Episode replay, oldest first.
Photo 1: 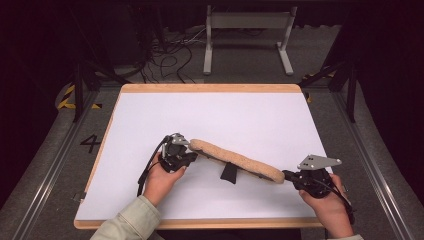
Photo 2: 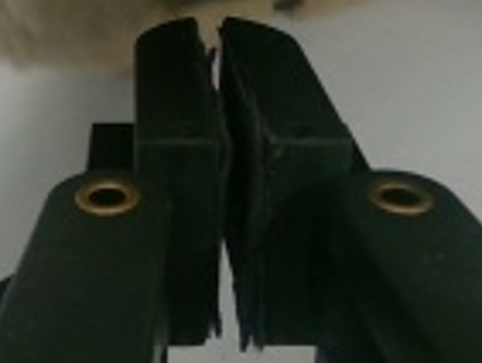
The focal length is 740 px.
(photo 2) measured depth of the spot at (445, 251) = 6.9 cm
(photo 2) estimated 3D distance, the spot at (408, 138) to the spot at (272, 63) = 6.4 cm
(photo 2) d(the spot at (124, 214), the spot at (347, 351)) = 2.6 cm
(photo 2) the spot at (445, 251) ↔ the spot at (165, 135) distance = 3.2 cm
